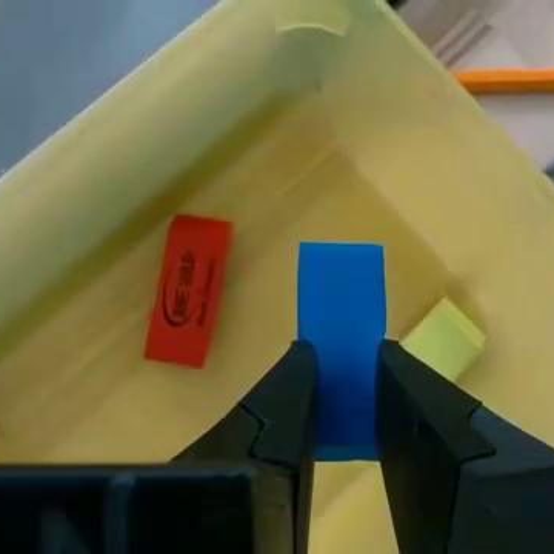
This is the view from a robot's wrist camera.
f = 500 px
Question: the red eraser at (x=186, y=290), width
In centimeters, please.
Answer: 2.1 cm

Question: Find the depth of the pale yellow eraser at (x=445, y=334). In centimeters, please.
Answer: 17.1 cm

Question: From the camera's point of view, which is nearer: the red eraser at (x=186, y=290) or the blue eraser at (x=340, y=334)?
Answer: The blue eraser

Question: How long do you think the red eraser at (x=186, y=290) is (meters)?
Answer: 0.051 m

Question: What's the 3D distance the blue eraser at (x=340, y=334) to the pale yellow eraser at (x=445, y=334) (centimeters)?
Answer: 8.3 cm

